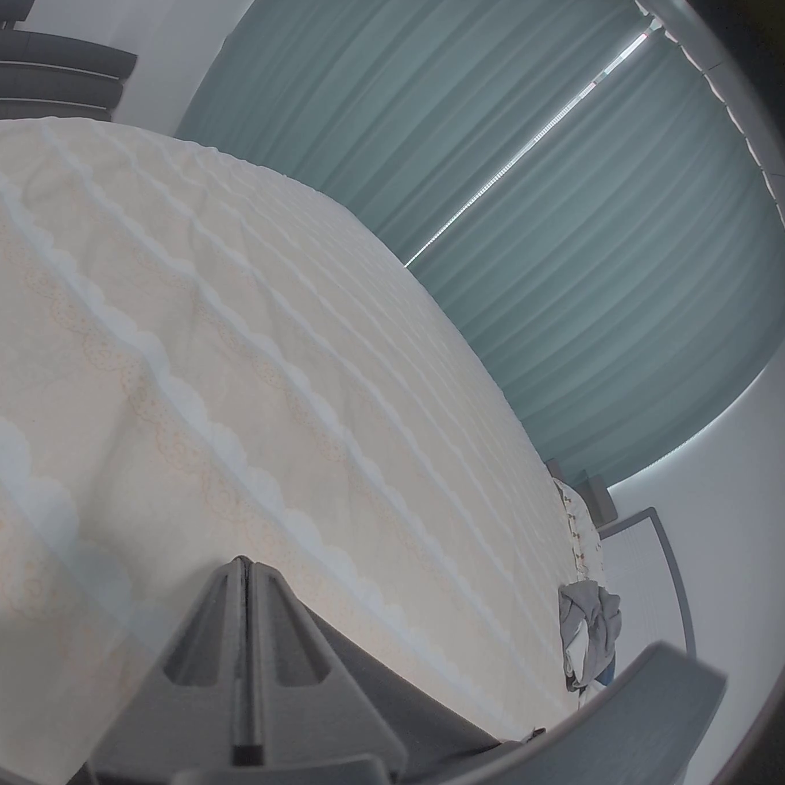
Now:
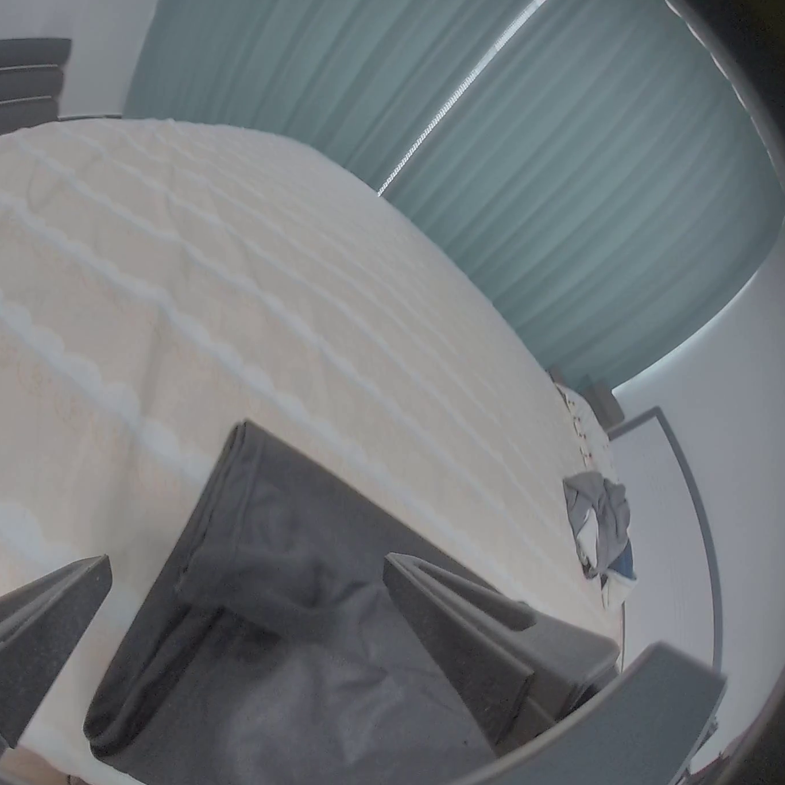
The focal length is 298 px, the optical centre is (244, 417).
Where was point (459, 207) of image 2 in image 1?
[481, 290]
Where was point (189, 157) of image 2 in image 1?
[226, 189]
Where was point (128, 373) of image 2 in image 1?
[74, 463]
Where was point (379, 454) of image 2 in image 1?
[398, 594]
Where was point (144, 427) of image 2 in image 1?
[80, 558]
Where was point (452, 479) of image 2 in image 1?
[467, 612]
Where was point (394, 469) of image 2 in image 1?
[411, 612]
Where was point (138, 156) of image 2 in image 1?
[170, 174]
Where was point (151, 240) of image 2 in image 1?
[159, 269]
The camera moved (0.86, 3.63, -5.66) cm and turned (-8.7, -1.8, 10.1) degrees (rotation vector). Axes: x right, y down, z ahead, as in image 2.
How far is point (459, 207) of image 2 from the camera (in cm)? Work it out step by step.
In image 1: (481, 290)
Lens distortion: too large to triangulate
Estimated depth ≈ 98.7 cm
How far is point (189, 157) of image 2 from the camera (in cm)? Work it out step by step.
In image 1: (226, 189)
Lens distortion: too large to triangulate
Estimated depth ≈ 34.7 cm
